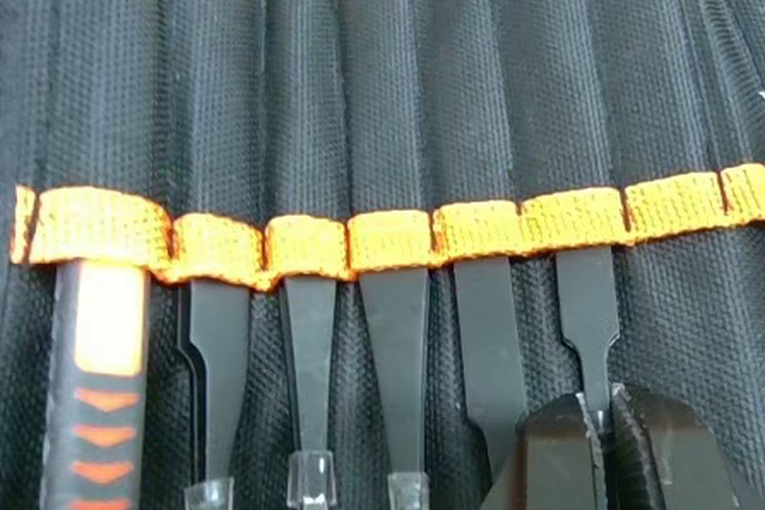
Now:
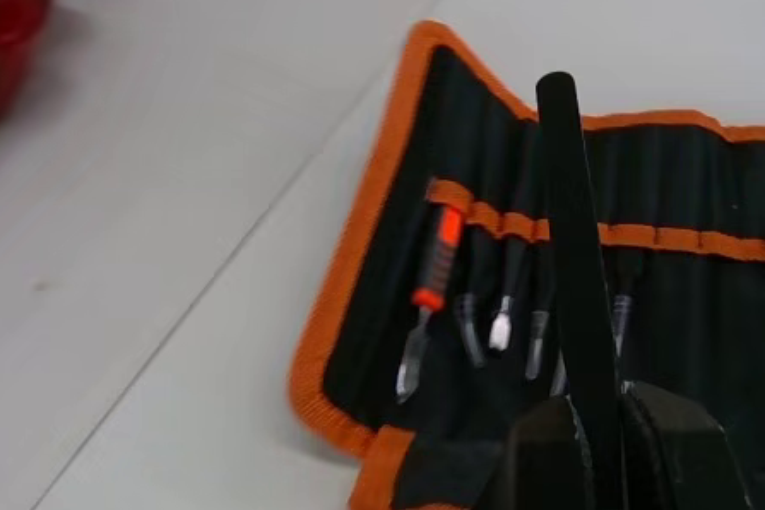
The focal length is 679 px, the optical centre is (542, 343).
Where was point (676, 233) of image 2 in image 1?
[668, 190]
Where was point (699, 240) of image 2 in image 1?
[720, 193]
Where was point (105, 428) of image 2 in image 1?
out of view
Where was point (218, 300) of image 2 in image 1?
out of view
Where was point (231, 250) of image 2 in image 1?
out of view
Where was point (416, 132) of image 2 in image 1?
out of view
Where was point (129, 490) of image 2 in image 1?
out of view
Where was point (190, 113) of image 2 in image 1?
out of view
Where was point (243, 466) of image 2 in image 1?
out of view
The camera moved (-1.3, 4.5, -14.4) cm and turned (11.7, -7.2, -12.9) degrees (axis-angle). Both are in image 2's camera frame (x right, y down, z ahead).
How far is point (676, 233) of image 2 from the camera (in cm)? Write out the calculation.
Same point in image 1: (668, 190)
Lens distortion: small
Corrected for the turn = (668, 190) rotated by (-11.7, 7.2, 12.9) degrees = (771, 369)
Disparity in y = 369 - 233 = 136 px
Pixels from centre = 369 - 343 = 26 px
Depth = (focal length × move down - pixels from centre × move ahead) / disparity = (679 × 4.5 - 26 × (-14.4)) / 136 = (3055.5 - (-374.4)) / 136 = 3429.9 / 136 = 25.2 cm
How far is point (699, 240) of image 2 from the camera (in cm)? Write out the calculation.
Same point in image 1: (720, 193)
Lens distortion: small
Corrected for the turn = (720, 193) rotated by (-11.7, 7.2, 12.9) degrees = (825, 384)
Disparity in y = 384 - 240 = 144 px
Pixels from centre = 384 - 343 = 41 px
Depth = (focal length × move down - pixels from centre × move ahead) / disparity = (679 × 4.5 - 41 × (-14.4)) / 144 = (3055.5 - (-590.4)) / 144 = 3645.9 / 144 = 25.3 cm
